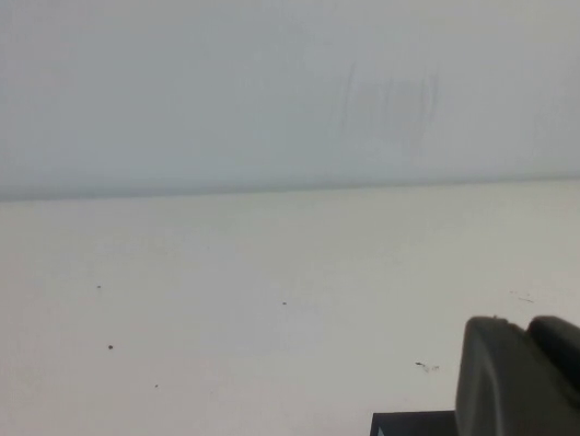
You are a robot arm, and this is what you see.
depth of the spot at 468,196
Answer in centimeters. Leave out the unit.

74.9

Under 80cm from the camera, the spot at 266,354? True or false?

true

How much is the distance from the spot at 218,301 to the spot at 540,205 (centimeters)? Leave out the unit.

39.8

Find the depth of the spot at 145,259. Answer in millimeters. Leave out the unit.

568

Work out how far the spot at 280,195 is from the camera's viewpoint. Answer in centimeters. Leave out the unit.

72.2

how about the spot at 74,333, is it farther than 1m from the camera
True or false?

false

